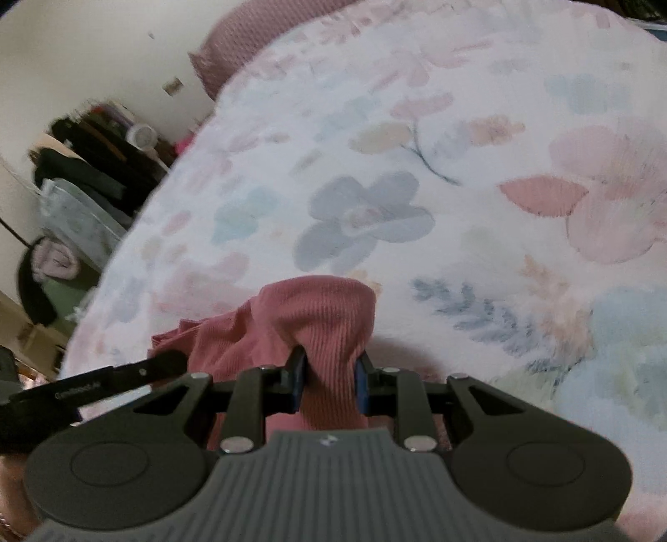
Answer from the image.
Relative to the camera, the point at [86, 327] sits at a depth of 72.3 centimeters.
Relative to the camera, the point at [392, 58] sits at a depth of 63.2 centimeters.
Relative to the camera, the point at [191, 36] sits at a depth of 158.9 centimeters.
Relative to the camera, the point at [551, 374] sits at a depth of 15.7 centimeters.
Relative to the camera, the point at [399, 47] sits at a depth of 67.2 centimeters.
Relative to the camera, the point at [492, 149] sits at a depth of 29.6 centimeters.
